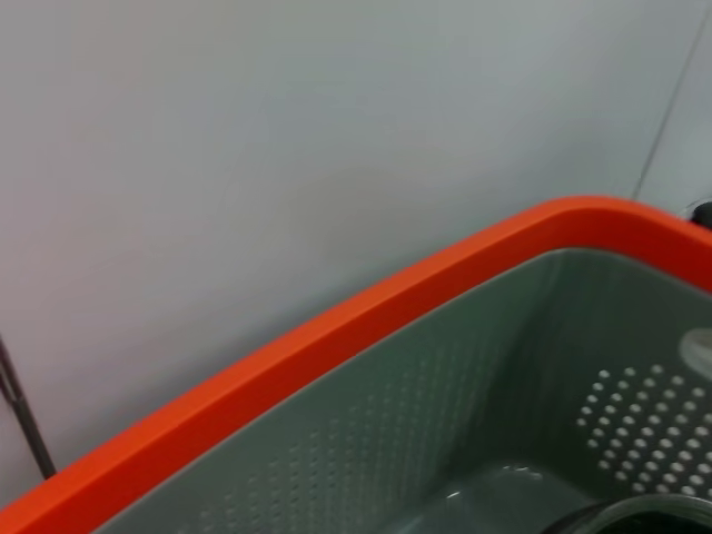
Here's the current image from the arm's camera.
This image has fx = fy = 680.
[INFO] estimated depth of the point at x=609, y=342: 333 mm
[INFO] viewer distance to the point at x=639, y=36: 359 mm
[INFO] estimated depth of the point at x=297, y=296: 293 mm
